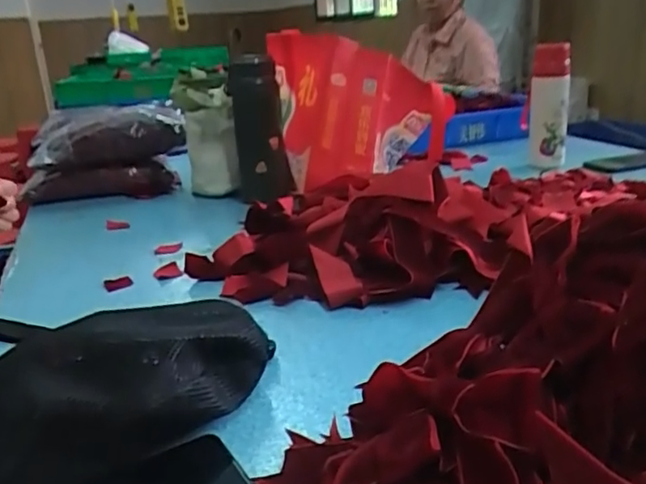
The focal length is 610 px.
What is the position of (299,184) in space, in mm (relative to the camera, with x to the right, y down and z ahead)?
(-40, -96, 1005)

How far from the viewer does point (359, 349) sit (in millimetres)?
539

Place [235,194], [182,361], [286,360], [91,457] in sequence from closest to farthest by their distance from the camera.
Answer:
[91,457], [182,361], [286,360], [235,194]

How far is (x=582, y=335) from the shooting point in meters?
0.33

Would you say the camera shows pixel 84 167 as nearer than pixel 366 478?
No

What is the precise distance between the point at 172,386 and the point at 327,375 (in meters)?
0.15

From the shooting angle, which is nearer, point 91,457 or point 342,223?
point 91,457

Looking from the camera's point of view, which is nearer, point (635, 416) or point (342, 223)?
point (635, 416)

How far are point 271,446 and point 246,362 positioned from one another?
6.9 centimetres

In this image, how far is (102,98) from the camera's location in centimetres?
176.0

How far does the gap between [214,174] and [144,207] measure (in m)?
0.15

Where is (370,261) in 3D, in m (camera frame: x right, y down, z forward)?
(0.053, 0.021, 0.672)

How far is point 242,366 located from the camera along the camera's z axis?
0.47 metres

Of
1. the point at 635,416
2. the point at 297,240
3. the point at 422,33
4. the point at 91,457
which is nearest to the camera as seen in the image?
the point at 635,416

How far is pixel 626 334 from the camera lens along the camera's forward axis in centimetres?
32.1

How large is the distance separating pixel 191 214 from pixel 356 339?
0.59 m

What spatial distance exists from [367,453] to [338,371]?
163mm

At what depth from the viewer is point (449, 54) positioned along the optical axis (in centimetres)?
231.8

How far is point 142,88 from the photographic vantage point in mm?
1686

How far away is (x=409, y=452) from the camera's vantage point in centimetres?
32.6

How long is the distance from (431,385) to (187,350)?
0.20 metres

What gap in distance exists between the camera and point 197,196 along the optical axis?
1.07 meters

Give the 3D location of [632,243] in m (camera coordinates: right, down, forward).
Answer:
(0.197, 0.001, 0.385)
